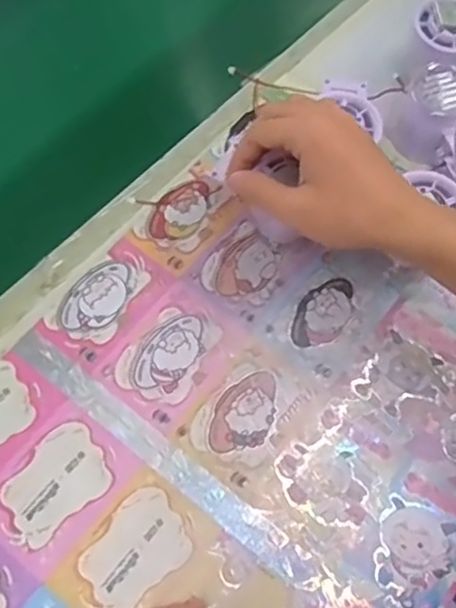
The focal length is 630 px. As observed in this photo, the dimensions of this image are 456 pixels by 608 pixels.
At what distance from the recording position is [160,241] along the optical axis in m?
0.465

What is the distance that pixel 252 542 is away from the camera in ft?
1.272

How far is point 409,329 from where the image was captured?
1.448 ft

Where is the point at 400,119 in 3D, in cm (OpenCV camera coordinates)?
(13.6, -14.5, 49.1)

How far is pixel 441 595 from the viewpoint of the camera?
381mm

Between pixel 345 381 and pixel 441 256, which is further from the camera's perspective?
pixel 345 381

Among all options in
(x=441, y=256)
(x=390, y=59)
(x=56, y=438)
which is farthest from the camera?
(x=390, y=59)

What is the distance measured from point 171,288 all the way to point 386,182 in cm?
16.9

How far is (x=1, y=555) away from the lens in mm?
384

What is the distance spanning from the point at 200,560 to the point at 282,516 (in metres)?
0.056

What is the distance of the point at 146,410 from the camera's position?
1.375 ft

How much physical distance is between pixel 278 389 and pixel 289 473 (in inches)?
2.19

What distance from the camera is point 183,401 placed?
422 mm

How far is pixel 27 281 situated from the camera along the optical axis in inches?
18.17

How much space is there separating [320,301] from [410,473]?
0.131 metres

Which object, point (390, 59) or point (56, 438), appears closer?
point (56, 438)

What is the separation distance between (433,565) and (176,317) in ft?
0.760

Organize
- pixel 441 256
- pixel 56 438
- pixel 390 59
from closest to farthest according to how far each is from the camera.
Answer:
pixel 441 256
pixel 56 438
pixel 390 59

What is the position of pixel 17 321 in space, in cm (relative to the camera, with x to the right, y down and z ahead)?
(-14.7, 1.2, 44.9)

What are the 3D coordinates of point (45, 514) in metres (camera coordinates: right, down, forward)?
(-0.113, 0.130, 0.395)

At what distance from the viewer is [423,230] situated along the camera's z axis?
14.24 inches

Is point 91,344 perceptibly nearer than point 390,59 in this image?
Yes

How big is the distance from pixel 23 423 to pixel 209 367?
125 mm
